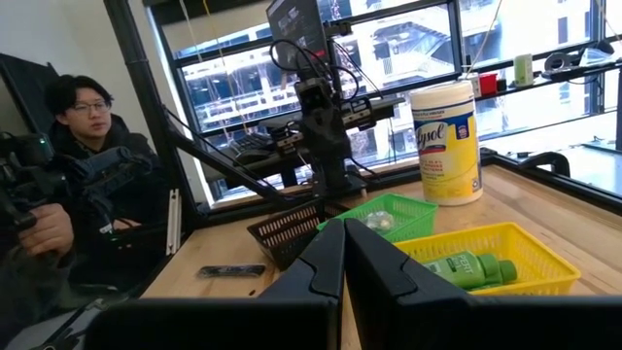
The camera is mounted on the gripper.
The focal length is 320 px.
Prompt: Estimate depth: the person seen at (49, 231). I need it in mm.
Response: Maybe 583 mm.

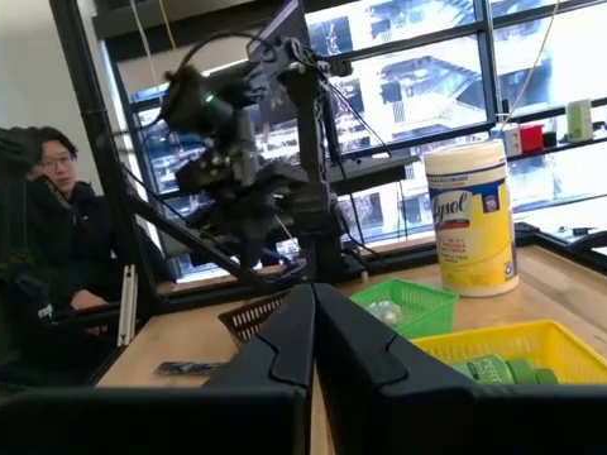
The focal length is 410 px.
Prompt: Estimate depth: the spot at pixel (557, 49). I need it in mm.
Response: Maybe 3410 mm.

